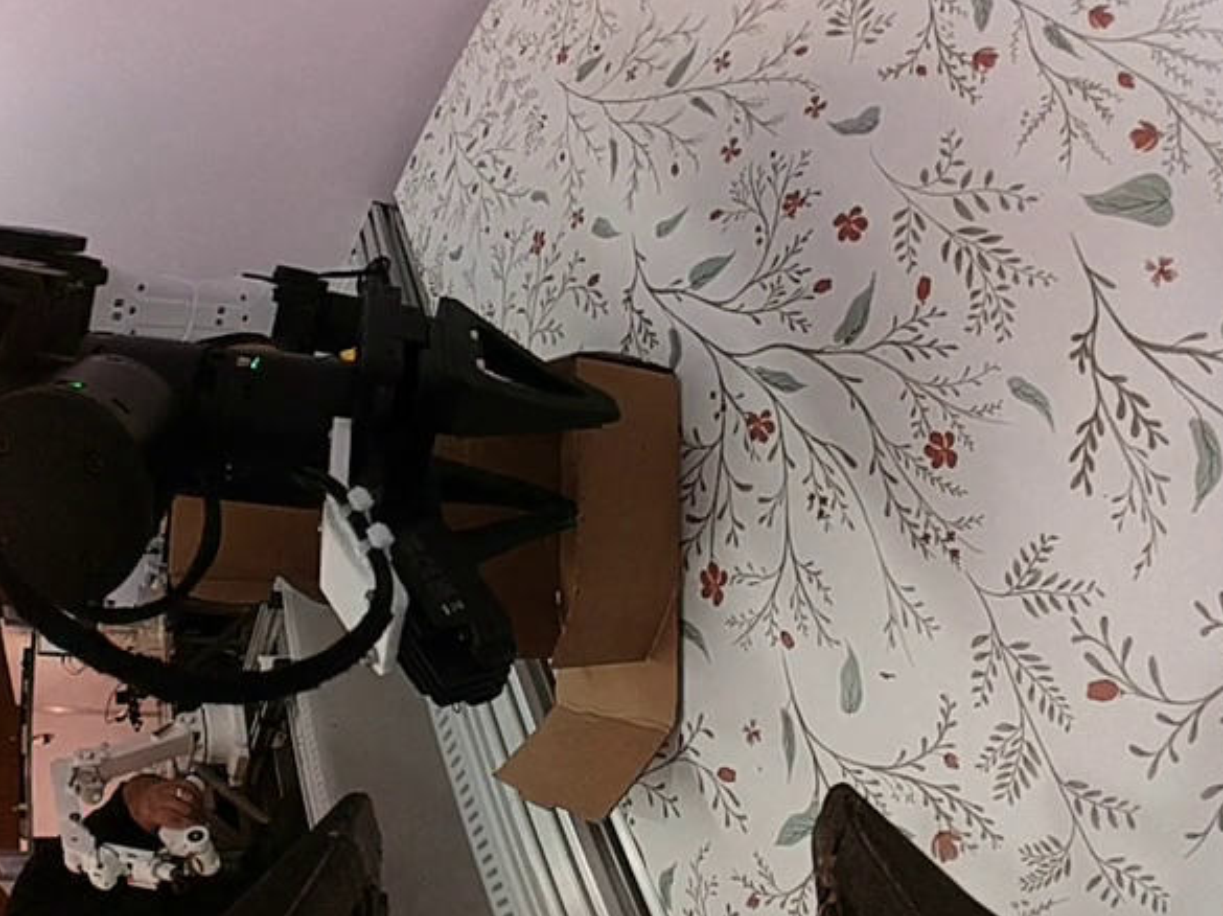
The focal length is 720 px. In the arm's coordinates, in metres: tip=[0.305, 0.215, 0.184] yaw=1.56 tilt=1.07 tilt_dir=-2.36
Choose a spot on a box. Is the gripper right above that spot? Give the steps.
Box: pixel (588, 597)
Going straight down, the gripper lands at: (1019, 687)
Gap right in the picture ≈ -0.169 m
Gap up in the picture ≈ 0.043 m
Picture right, in the arm's axes = (cos(yaw), sin(yaw)) = (cos(1.56), sin(1.56)) = (0.011, 1.000)
Picture up, in the arm's axes = (-sin(yaw), cos(yaw)) = (-1.000, 0.011)
Move = gap right * picture right + gap up * picture up = -0.169 * (0.011, 1.000) + 0.043 * (-1.000, 0.011) = (-0.045, -0.169) m
Target = tip + move = (0.305, 0.215) + (-0.045, -0.169) = (0.260, 0.046) m
Distance to move = sqrt((-0.045)^2 + (-0.169)^2) = 0.175 m
Lined up (within 0.02 m)? 0.175 >= 0.02, so no
